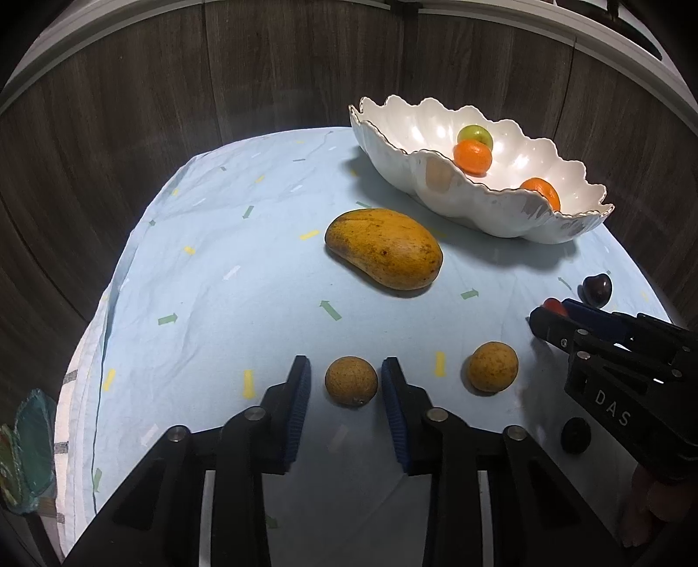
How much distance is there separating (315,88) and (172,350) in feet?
1.651

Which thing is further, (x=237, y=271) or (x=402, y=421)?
(x=237, y=271)

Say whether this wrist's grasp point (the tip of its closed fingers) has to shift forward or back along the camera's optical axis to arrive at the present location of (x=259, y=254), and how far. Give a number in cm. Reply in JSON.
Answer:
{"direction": "forward", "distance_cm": 4.3}

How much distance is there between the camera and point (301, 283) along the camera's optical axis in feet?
0.524

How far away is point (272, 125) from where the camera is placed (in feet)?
1.311

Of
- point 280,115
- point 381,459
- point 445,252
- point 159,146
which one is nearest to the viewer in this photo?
point 381,459

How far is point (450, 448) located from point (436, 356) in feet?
0.245

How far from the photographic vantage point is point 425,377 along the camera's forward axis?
0.408 feet

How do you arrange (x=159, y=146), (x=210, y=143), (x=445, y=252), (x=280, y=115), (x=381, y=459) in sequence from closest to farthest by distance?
(x=381, y=459)
(x=445, y=252)
(x=159, y=146)
(x=210, y=143)
(x=280, y=115)

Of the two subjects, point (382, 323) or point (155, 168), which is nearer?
point (382, 323)

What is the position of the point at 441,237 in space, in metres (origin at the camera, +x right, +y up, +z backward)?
(0.074, 0.044, -0.192)

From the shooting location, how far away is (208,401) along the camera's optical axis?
0.362ft

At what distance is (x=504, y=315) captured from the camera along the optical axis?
14.7 cm

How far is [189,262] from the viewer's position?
167 mm

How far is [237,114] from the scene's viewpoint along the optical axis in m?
0.343

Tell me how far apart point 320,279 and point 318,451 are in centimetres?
9.8

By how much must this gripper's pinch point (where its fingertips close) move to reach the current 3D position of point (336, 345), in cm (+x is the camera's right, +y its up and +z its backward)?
(-0.4, 1.0, -0.4)

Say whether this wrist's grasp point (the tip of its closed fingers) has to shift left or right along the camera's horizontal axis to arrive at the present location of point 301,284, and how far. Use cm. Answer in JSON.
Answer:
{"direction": "left", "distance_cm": 2.6}

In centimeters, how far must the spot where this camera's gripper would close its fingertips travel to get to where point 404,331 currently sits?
3.8

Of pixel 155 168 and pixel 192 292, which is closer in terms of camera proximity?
pixel 192 292

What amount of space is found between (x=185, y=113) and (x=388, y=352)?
0.432m

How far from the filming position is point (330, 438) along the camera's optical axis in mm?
105

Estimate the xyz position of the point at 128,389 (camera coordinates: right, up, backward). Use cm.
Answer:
(-12.1, -5.2, -10.6)

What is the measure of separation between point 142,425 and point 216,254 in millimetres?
124

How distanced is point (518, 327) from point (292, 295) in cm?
14.1

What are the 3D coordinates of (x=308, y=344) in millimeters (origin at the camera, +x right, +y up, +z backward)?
(-19, -25, -134)

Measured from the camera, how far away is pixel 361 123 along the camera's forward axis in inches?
6.49
